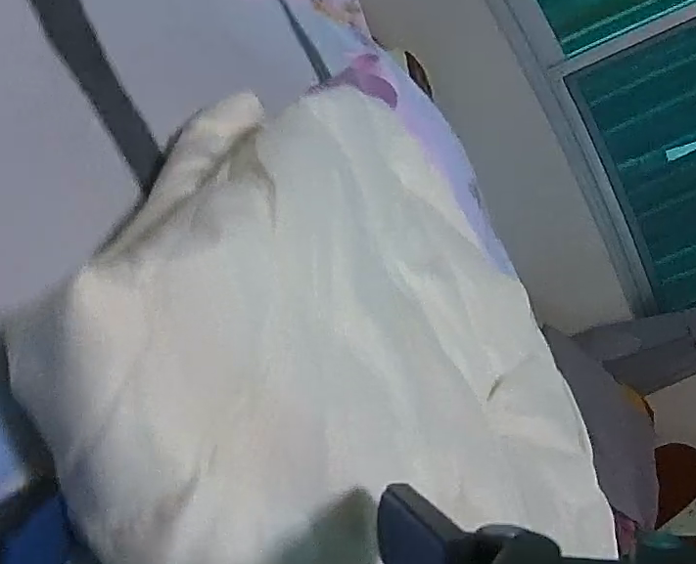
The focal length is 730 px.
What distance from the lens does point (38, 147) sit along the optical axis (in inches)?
6.91

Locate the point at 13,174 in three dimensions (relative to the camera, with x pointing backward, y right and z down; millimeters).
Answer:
(-163, -81, -27)

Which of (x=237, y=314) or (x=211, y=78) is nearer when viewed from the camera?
(x=237, y=314)

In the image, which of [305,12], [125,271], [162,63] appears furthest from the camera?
[305,12]

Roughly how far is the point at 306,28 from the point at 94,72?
10.36 inches

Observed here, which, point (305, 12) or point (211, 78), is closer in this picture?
point (211, 78)

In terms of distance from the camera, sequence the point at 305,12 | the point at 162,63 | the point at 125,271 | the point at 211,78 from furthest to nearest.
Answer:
the point at 305,12
the point at 211,78
the point at 162,63
the point at 125,271

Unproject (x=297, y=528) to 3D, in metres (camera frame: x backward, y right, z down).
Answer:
(-0.143, -0.010, 0.051)

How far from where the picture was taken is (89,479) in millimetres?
125

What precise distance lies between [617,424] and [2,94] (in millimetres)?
1695

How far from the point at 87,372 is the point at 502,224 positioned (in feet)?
5.927

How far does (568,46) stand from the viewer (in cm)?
171.3

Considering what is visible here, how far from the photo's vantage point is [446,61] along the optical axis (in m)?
1.713

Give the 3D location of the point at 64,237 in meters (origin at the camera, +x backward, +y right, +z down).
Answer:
(-0.172, -0.071, -0.012)

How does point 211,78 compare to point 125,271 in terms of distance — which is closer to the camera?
point 125,271

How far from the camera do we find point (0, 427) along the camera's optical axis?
0.132 metres

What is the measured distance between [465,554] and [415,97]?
0.690 metres

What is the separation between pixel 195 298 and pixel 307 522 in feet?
0.173

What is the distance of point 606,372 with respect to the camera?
5.805 feet

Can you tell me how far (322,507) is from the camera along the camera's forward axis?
5.87 inches

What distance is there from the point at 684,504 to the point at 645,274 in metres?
0.635

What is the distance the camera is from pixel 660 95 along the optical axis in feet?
5.634

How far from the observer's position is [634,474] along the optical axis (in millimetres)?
1555
